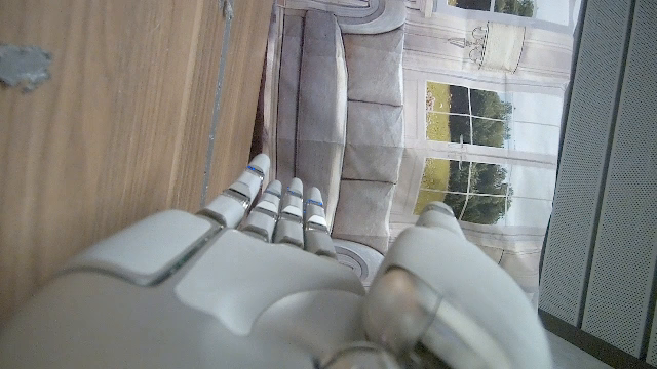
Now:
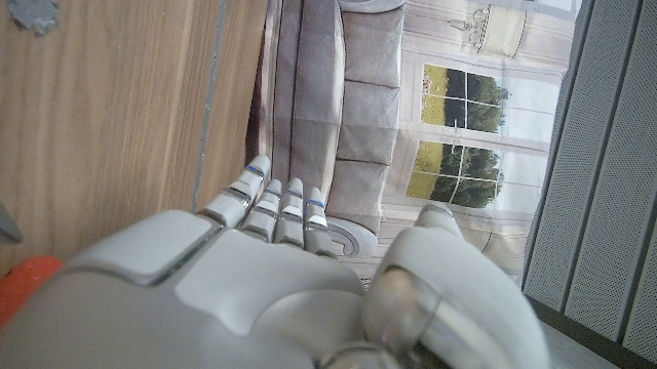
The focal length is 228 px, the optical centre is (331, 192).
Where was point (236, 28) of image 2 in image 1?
[239, 55]
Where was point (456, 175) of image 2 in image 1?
[464, 192]
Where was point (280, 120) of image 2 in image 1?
[284, 142]
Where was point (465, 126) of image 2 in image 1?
[471, 142]
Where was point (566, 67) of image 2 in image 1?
[567, 79]
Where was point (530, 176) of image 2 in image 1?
[540, 190]
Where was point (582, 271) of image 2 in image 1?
[596, 282]
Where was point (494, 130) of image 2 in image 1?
[500, 144]
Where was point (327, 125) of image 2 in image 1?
[332, 145]
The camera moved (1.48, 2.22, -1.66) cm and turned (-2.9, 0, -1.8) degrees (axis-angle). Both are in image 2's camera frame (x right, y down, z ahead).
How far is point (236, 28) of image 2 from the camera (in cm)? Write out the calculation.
In image 1: (239, 55)
Lens distortion: small, but non-square pixels can throw off triangulation
Estimated depth ≈ 37.9 cm
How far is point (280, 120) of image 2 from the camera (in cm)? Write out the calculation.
In image 1: (284, 142)
Lens distortion: small
With the camera's turn undone = (284, 142) rotated by (2.9, 0, 1.8) degrees = (285, 128)
Parallax in y = 128 − 120 = 8 px, too small to triangulate
Estimated depth ≈ 57.7 cm
